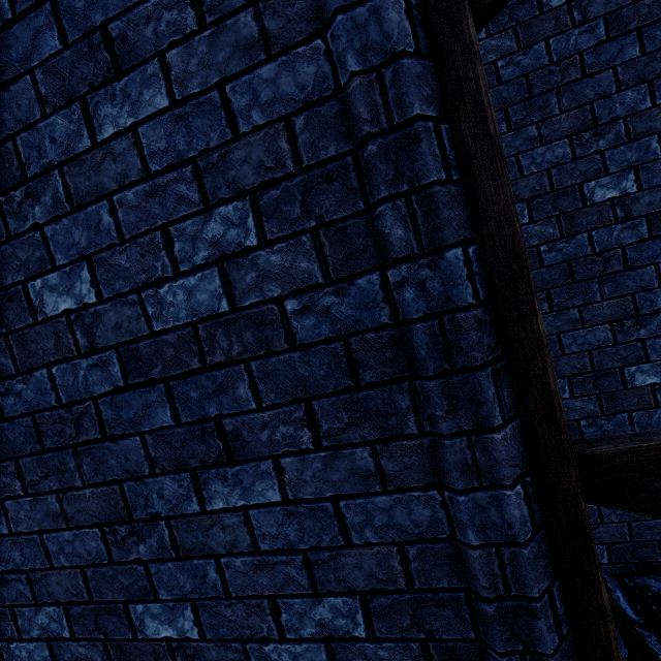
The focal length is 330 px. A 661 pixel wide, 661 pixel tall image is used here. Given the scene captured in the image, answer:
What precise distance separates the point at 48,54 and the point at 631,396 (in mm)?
4111

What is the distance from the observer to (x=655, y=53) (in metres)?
2.39

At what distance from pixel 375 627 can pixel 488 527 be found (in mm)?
605

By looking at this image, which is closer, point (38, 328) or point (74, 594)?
point (38, 328)

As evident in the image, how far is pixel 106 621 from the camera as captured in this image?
1545mm

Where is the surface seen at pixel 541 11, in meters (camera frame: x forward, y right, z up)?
(2.53, 1.61, 2.43)

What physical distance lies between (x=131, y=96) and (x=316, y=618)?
2.08 m

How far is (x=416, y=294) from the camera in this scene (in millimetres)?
1010

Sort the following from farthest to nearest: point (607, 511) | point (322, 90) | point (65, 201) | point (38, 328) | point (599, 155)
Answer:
point (607, 511) → point (599, 155) → point (38, 328) → point (65, 201) → point (322, 90)

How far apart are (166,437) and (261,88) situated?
4.38ft

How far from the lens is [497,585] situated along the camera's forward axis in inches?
41.7

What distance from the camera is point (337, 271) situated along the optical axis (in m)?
1.10

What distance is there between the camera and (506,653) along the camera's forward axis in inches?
42.2

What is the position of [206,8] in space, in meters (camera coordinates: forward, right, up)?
(1.11, -0.42, 1.08)

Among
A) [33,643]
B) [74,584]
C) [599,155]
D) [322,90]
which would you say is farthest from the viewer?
[599,155]

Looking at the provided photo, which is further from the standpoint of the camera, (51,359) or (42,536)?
(42,536)

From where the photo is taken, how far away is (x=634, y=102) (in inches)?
96.7

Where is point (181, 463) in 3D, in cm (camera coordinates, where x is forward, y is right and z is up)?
(134, -61, -54)

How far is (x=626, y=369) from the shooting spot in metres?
2.66

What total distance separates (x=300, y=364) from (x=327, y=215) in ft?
1.69

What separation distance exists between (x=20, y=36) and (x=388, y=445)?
2.10 m

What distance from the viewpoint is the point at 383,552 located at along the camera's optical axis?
118 centimetres
